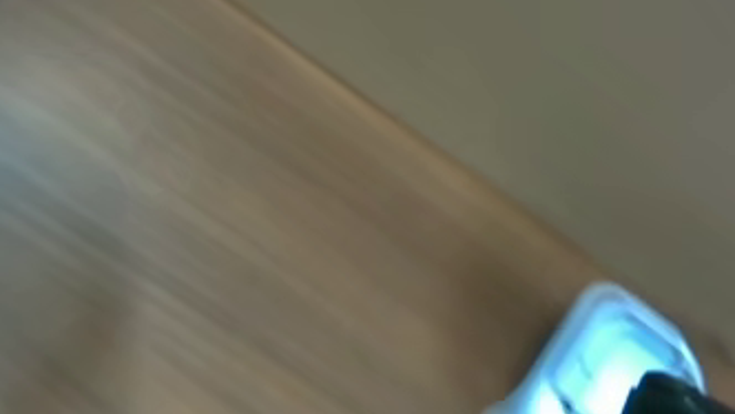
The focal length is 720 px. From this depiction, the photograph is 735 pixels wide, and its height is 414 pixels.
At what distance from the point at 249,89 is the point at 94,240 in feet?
0.619

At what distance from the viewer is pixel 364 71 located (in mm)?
621

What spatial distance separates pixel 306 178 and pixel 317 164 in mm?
17

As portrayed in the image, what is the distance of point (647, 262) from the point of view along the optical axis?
2.052 ft

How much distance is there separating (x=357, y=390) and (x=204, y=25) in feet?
1.094

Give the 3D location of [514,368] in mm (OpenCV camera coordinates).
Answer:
(112, 126, 596)

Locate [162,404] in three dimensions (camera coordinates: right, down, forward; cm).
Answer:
(-14.0, 13.4, 48.3)

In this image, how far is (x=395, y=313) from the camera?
22.69 inches

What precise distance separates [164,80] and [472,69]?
0.249 m

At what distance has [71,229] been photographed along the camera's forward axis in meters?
0.504

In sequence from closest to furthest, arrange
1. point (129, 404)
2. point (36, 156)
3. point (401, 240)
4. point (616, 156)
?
point (129, 404) < point (36, 156) < point (616, 156) < point (401, 240)

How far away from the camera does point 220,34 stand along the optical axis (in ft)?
2.034

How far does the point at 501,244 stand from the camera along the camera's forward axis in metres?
0.640

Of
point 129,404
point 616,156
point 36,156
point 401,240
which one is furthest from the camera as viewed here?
point 401,240

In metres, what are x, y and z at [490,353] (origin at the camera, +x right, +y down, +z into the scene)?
(0.093, 0.114, 0.594)

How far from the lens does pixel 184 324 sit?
1.673 ft

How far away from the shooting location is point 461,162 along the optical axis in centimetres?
64.6

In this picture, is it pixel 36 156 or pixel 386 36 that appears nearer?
pixel 36 156

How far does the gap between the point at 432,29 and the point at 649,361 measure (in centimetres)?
28.1

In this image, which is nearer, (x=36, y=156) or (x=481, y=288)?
(x=36, y=156)

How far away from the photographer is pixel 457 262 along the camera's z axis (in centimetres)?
61.6

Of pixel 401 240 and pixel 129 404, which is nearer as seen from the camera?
pixel 129 404

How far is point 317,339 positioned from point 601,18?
0.295 metres
